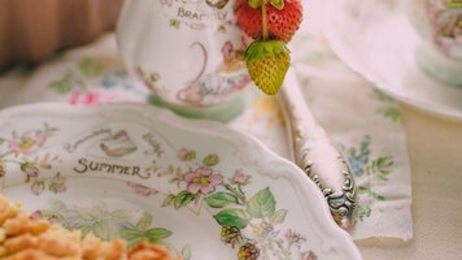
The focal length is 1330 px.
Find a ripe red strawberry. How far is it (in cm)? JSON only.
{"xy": [275, 18], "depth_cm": 52.4}
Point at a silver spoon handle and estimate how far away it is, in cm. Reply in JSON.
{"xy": [318, 155], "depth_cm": 53.4}
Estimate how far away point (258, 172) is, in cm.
51.7
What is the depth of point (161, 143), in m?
0.538
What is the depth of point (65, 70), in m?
0.605
